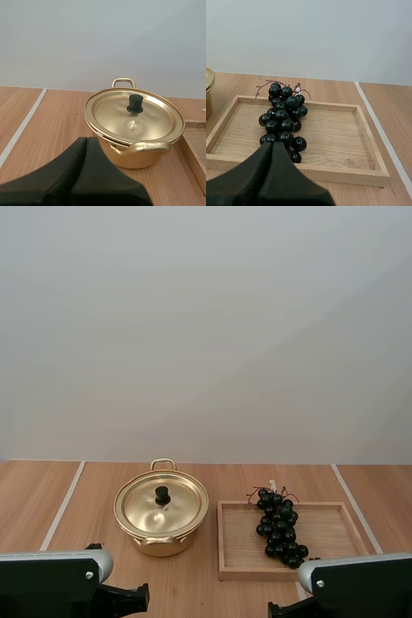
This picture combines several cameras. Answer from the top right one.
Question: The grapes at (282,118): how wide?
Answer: 0.020 meters.

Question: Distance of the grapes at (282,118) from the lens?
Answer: 0.251 meters.

